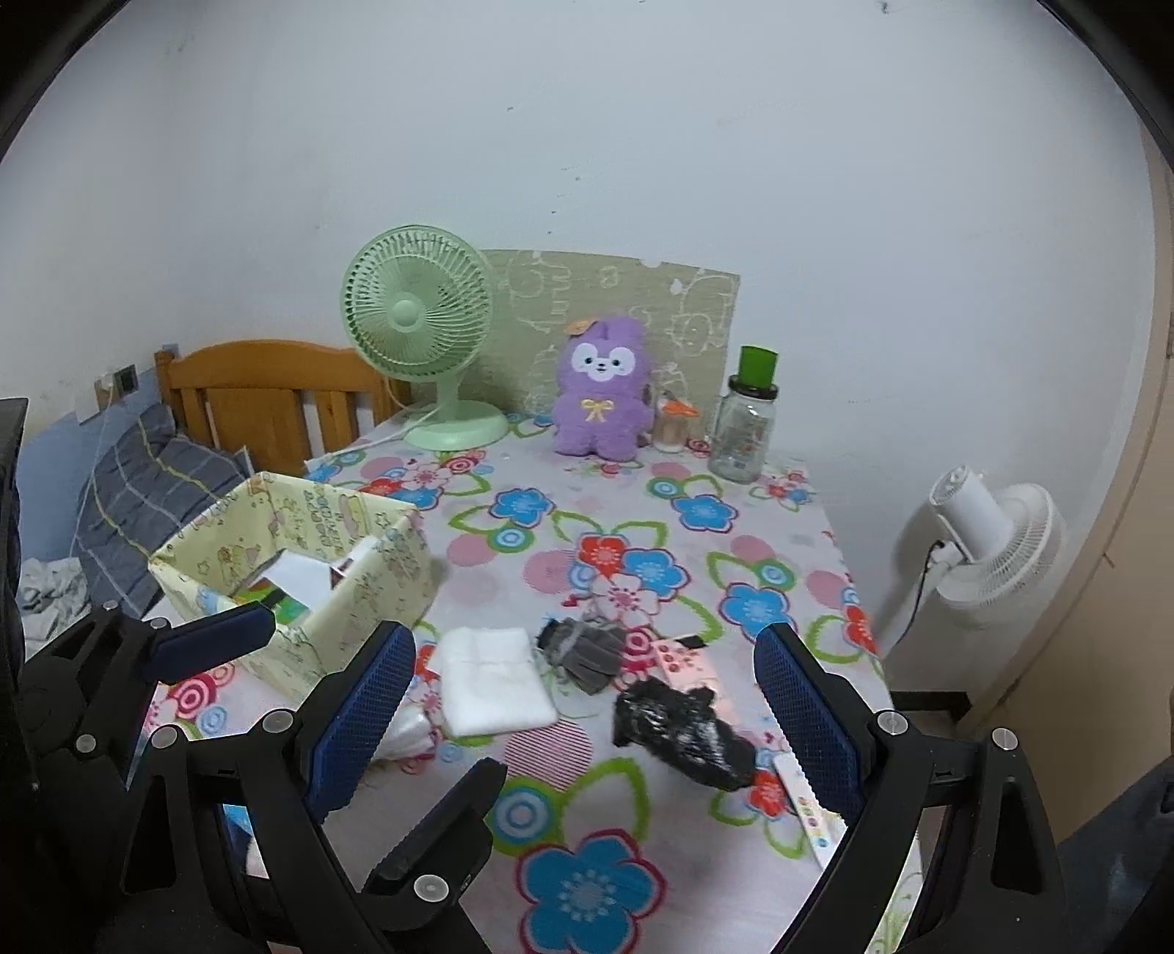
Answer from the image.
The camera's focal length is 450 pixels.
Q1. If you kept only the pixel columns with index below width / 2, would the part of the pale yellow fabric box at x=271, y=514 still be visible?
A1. Yes.

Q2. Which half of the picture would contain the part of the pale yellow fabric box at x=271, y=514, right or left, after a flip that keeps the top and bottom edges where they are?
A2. Right.

